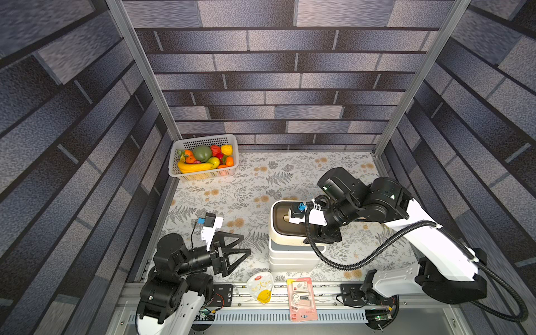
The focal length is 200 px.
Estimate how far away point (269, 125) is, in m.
1.142
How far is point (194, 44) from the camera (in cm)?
82.2
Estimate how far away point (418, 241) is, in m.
0.401
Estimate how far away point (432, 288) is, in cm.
44.0
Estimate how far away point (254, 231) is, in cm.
91.7
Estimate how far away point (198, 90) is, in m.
0.969
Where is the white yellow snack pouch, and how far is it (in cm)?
(260, 285), 69.8 cm
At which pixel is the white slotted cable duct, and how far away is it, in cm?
(265, 316), 72.1 cm
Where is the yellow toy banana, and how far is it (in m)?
(183, 167), 1.068 m
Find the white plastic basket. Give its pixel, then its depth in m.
(202, 157), 1.089 m
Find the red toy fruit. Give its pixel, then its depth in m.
(215, 149), 1.152 m
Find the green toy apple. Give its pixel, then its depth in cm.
(215, 160), 106.8 cm
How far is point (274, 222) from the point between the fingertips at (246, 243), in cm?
10.5
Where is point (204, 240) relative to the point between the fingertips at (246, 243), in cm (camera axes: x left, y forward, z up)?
10.8, -4.1, 2.3
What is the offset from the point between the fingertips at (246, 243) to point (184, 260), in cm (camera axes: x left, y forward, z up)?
14.2, -8.7, -0.9
